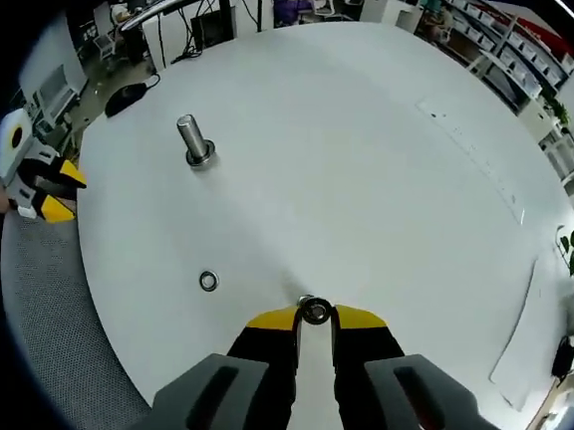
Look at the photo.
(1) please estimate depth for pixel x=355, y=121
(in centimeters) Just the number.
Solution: 25.8
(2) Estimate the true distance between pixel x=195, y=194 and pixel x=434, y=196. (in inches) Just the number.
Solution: 11.1
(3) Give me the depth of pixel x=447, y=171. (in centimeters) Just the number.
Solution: 22.8
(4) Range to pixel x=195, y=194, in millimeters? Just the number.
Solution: 217
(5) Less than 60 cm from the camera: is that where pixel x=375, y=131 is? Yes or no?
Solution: yes
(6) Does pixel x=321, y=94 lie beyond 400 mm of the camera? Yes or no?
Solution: no
